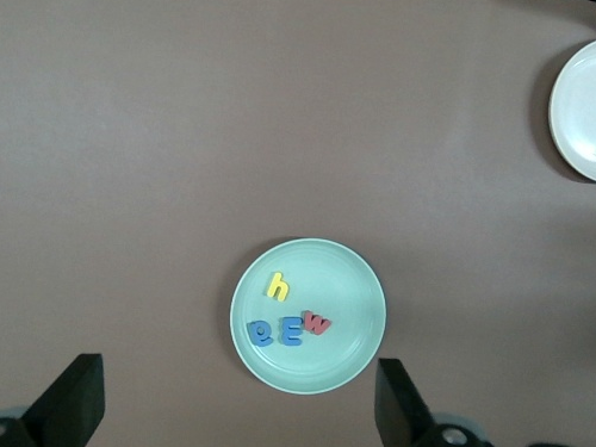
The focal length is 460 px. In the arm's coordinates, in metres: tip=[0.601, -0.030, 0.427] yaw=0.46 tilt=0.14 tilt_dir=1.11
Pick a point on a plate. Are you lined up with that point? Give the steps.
Plate: at (306, 321)
Where the gripper would land: (225, 253)
Gap right in the picture ≈ 0.103 m
Gap up in the picture ≈ -0.089 m
Picture right, in the arm's axes = (cos(yaw), sin(yaw)) = (cos(0.46), sin(0.46)) = (0.896, 0.444)
Picture up, in the arm's axes = (-sin(yaw), cos(yaw)) = (-0.444, 0.896)
Move = gap right · picture right + gap up · picture up = 0.103 · (0.896, 0.444) + (-0.089) · (-0.444, 0.896) = (0.132, -0.034) m
Goal = tip + move = (0.601, -0.030) + (0.132, -0.034) = (0.733, -0.064) m
Length of the move = √(0.132² + (-0.034)²) = 0.136 m
Lined up (within 0.02 m)? 0.136 ≥ 0.02, so no
